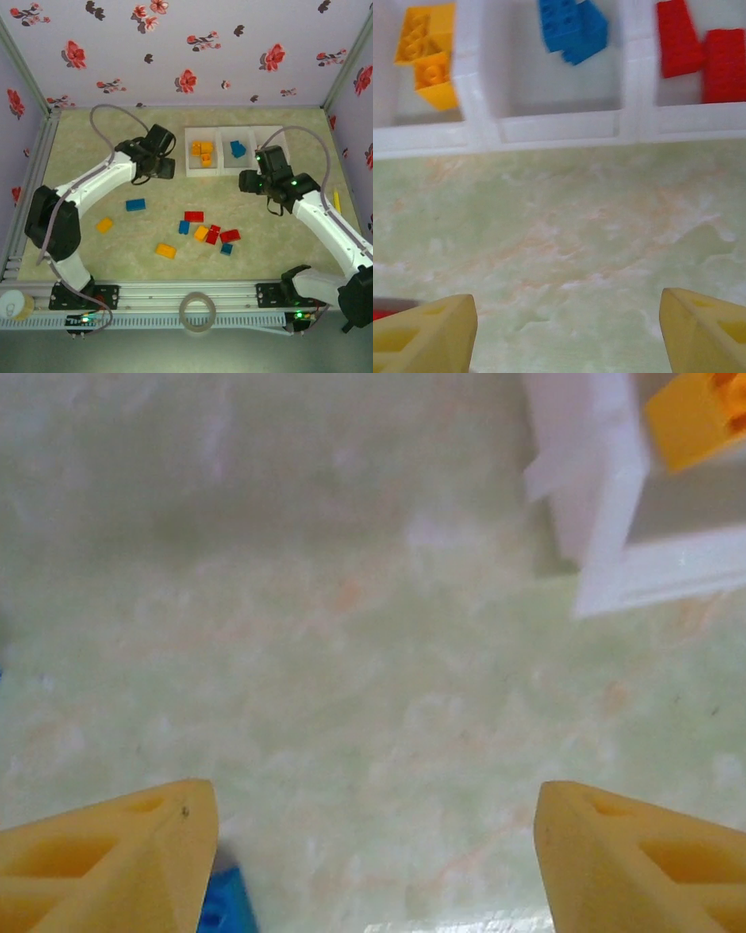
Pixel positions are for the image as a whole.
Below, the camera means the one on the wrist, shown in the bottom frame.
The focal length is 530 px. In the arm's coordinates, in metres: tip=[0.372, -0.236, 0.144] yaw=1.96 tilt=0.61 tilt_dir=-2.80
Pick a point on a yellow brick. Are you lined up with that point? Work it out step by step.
Yellow brick: pixel (728, 405)
Going straight down, the gripper lands at: (365, 709)
Gap right in the image ≈ 0.127 m
Gap up in the image ≈ 0.113 m
Image right, in the arm's axes = (cos(yaw), sin(yaw)) = (cos(1.96), sin(1.96)) = (-0.379, 0.925)
Image up, in the arm's axes = (-sin(yaw), cos(yaw)) = (-0.925, -0.379)
Move = gap right × image right + gap up × image up = 0.127 × (-0.379, 0.925) + 0.113 × (-0.925, -0.379) = (-0.153, 0.075) m
Goal = tip + move = (0.372, -0.236) + (-0.153, 0.075) = (0.219, -0.161) m
Distance to move = √((-0.153)² + 0.075²) = 0.170 m
Lined up (within 0.02 m)? 0.170 ≥ 0.02, so no
